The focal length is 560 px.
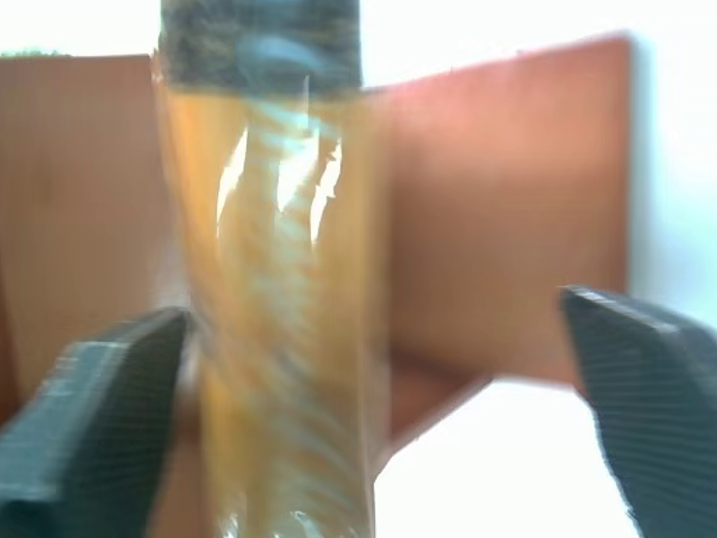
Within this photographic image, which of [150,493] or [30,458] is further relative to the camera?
[150,493]

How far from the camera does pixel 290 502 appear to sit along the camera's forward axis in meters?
0.086

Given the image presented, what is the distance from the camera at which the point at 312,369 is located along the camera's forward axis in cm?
8.3

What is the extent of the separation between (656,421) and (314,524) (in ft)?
0.176

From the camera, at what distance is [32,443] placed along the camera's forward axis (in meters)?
0.058

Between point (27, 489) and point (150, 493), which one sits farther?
point (150, 493)

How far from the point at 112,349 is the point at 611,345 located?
0.232 feet

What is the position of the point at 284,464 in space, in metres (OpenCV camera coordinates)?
(-0.012, 0.031, 0.085)

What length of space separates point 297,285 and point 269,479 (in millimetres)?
32

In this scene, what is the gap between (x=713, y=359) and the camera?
0.071 meters

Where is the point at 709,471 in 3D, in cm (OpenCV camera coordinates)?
(4.4, 2.6, 7.0)

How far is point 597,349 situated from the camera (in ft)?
0.284

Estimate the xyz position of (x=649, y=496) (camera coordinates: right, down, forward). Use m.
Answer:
(0.042, 0.033, 0.080)

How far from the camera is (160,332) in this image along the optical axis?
0.267 feet

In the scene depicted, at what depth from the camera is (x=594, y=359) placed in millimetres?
87

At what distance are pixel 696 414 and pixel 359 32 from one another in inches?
2.73

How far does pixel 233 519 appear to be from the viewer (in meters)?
0.089

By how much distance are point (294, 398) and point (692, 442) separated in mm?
55

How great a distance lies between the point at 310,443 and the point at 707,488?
54 millimetres

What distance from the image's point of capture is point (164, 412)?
8.2 cm
